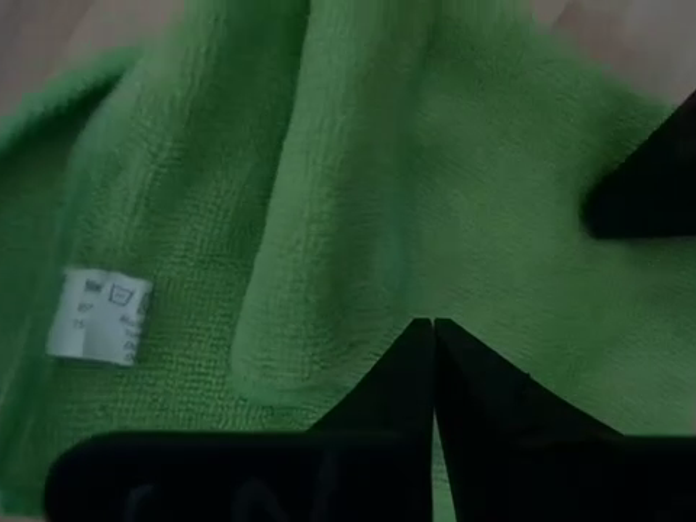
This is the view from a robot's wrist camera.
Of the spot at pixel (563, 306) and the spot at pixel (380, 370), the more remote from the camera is the spot at pixel (563, 306).
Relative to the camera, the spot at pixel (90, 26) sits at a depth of 5.0in.
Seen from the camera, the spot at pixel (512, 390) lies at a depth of 2.7in.
